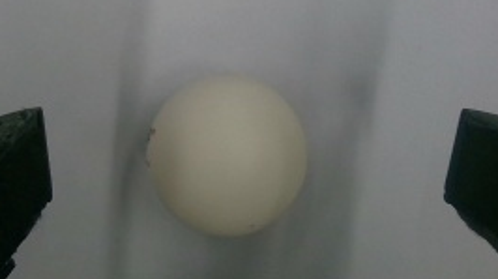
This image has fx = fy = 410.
(1) Give me the width of the white ball, please.
A. 0.021 meters
B. 0.038 meters
Solution: B. 0.038 meters
